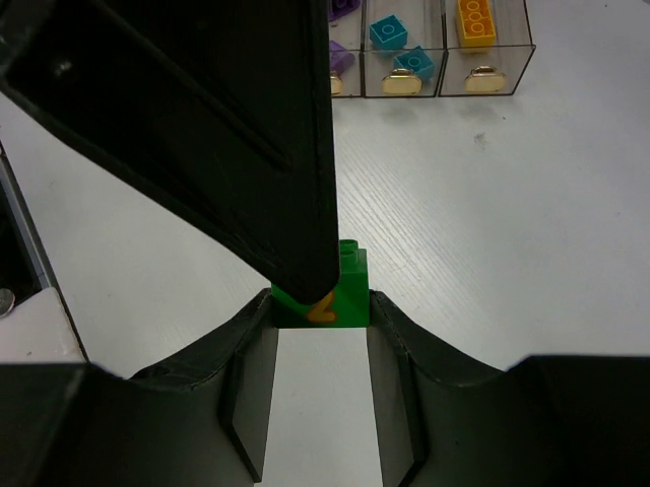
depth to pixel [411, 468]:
6.7 cm
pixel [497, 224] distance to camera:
37.0 cm
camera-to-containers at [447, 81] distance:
40.6 cm
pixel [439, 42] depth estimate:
45.2 cm
